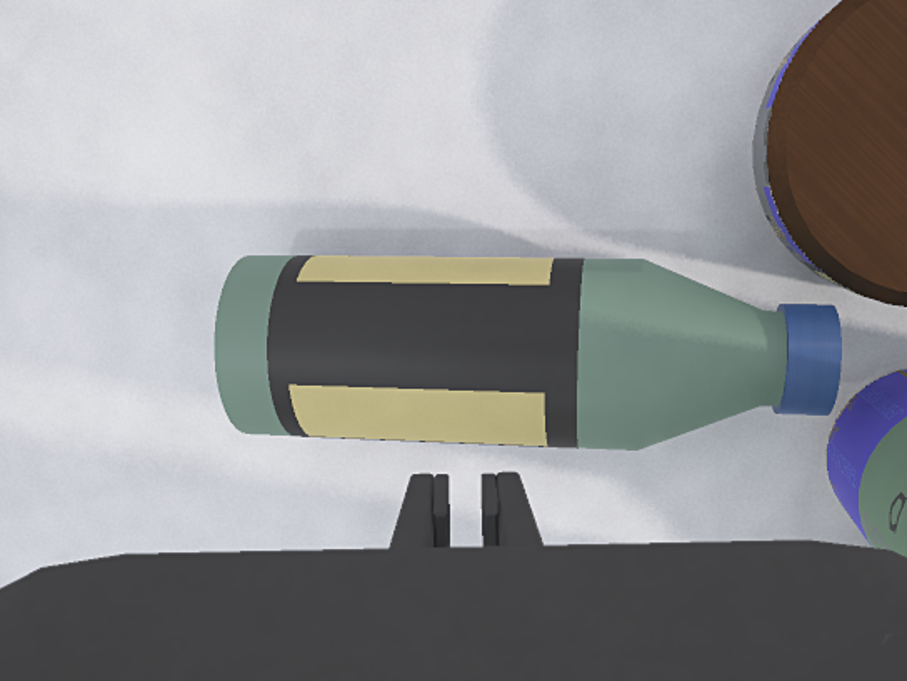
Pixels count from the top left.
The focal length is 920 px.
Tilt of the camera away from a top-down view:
13 degrees
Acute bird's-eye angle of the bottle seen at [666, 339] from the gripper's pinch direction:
1 degree
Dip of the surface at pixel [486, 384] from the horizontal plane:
10 degrees
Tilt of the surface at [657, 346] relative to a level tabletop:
27 degrees
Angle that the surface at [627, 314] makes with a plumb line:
58 degrees
